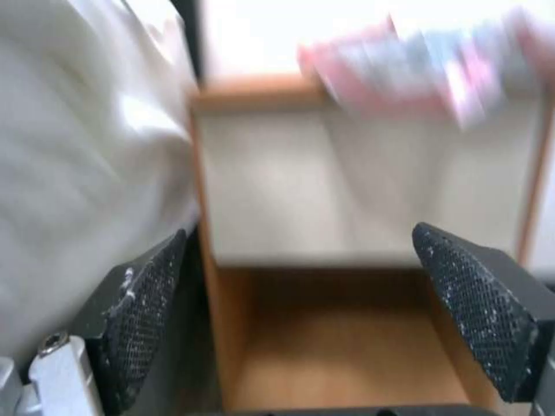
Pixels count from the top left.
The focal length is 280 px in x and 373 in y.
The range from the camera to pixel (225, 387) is 455 mm.
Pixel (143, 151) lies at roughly 339 mm from the camera.
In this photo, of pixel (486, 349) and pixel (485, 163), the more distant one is pixel (485, 163).
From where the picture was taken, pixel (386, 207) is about 333 mm away.
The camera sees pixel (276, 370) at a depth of 528 mm.
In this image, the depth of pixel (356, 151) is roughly 318 mm.
